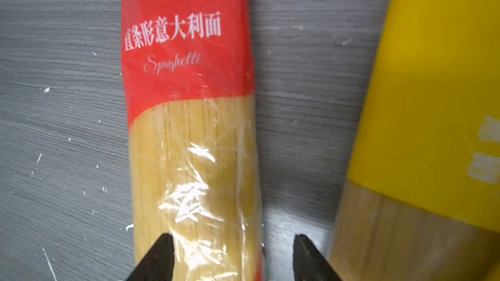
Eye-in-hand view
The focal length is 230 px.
**The red pack at 190,119 doesn't move. Which way, right or left, does the yellow pack at 453,66 need to travel in the image to reach it?**
Left.

**relative to the yellow pack at 453,66, is the red pack at 190,119 down or up in the photo**
Down.

